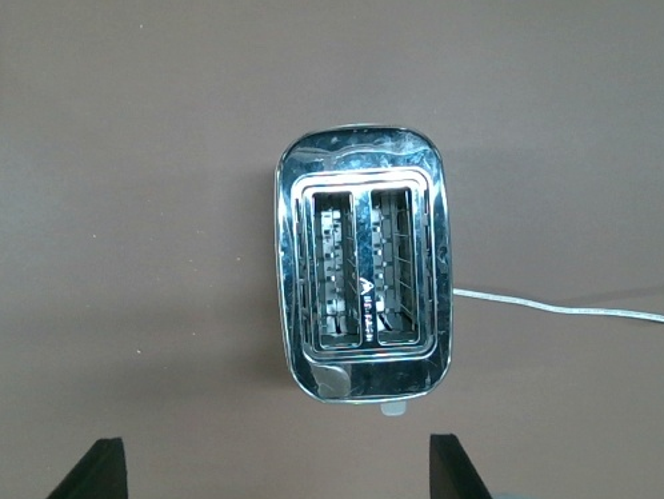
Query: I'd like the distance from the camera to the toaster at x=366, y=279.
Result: It's roughly 46.3 centimeters from the lens.
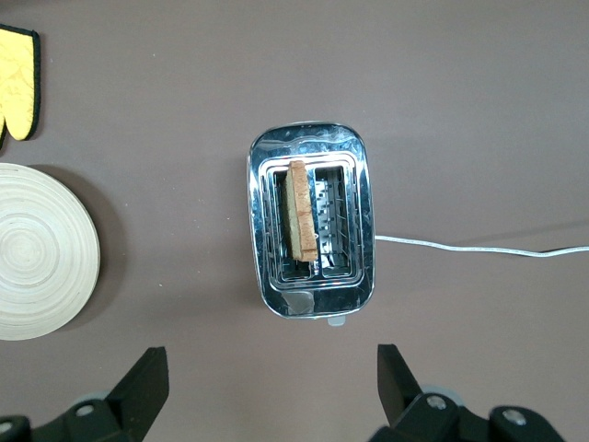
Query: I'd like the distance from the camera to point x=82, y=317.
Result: It's roughly 64.9 centimeters from the lens.
